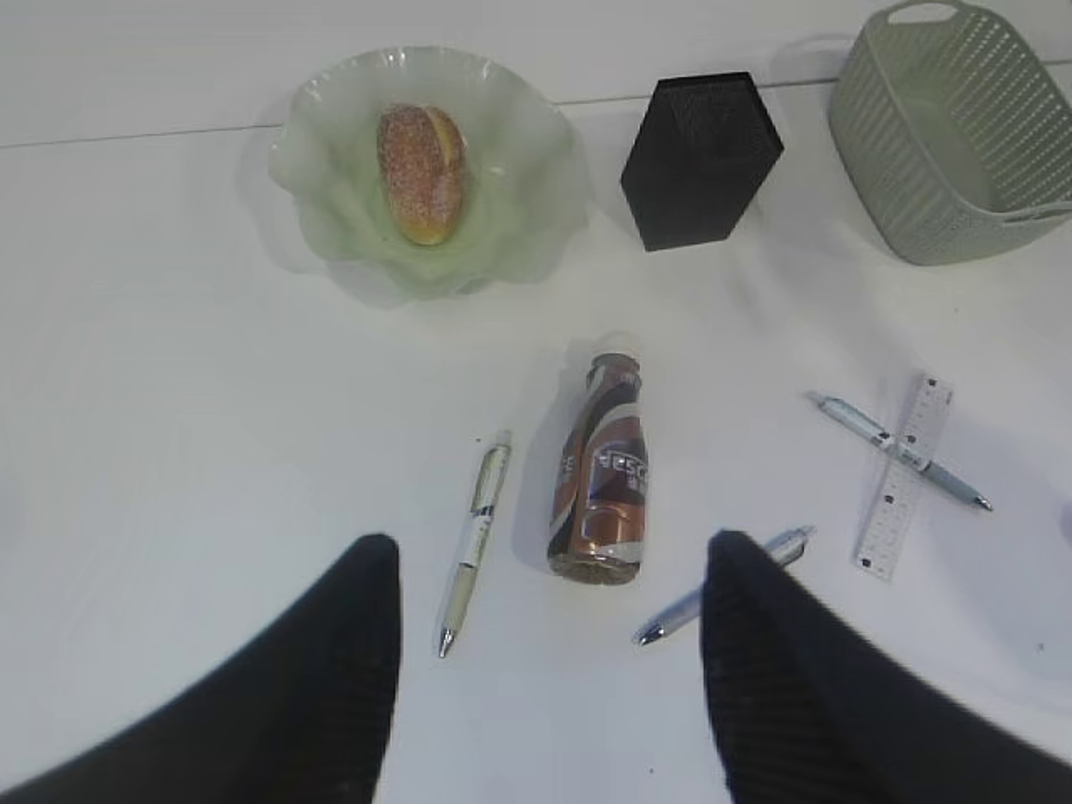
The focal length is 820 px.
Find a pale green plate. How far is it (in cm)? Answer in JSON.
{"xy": [337, 186], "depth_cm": 60.7}
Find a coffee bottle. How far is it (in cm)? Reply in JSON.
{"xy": [607, 478], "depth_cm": 49.4}
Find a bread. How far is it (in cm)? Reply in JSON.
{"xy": [421, 149], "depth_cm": 56.9}
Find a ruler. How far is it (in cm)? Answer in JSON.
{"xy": [903, 474], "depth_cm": 59.0}
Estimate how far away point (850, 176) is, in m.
0.709
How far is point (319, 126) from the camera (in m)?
0.597
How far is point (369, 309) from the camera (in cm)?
58.2
